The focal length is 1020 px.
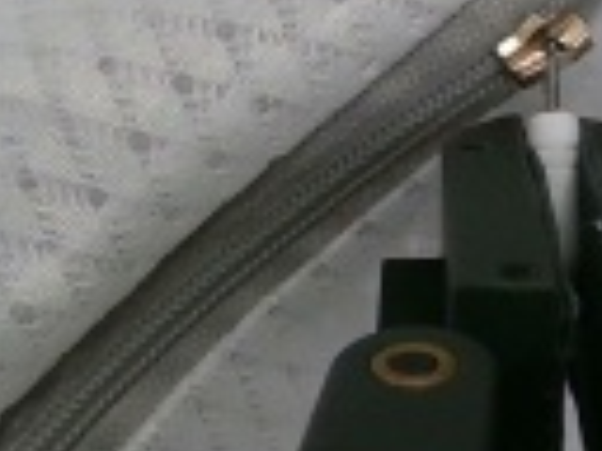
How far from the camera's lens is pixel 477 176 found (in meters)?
0.095

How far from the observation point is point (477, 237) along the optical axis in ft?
0.277

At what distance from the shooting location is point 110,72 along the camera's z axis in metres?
0.103

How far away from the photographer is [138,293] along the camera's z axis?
107 mm

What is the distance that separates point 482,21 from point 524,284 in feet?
0.126

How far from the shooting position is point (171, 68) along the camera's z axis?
10.1cm

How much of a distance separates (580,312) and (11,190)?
2.15 inches

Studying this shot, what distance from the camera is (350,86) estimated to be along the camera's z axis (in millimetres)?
101

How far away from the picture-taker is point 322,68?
99 millimetres

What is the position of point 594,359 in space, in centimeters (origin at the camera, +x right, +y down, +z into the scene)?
(2.4, 1.1, 8.3)

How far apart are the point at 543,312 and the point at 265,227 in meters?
0.039

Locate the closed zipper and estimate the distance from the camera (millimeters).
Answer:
[228, 241], 107 millimeters

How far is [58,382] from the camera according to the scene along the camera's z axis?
0.105 metres

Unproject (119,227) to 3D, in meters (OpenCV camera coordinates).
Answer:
(-0.017, 0.000, 0.100)

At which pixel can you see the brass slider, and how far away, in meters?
(543, 44), 0.109 meters
